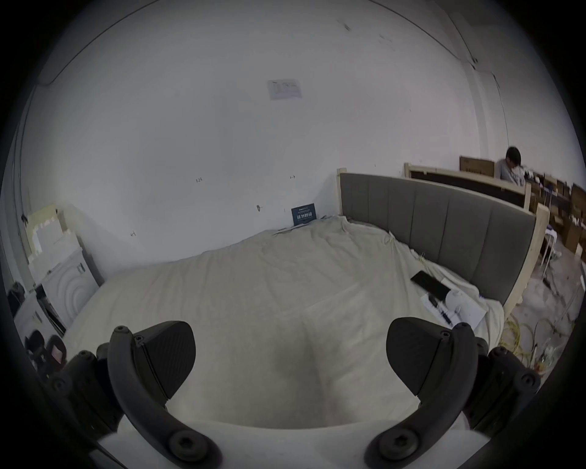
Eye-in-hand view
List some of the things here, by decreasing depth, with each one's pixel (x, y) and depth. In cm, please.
dark blue sign card: [304, 214], 126.7 cm
black smartphone: [439, 291], 41.9 cm

